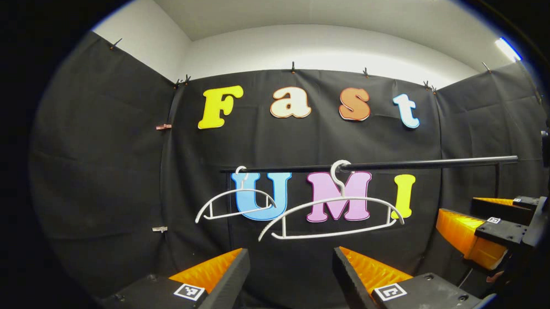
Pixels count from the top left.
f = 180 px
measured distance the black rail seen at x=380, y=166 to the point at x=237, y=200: 801 millimetres
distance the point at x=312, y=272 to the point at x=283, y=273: 180 millimetres
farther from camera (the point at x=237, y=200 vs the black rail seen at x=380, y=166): the point at x=237, y=200
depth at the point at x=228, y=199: 934 millimetres
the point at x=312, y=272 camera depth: 823 millimetres
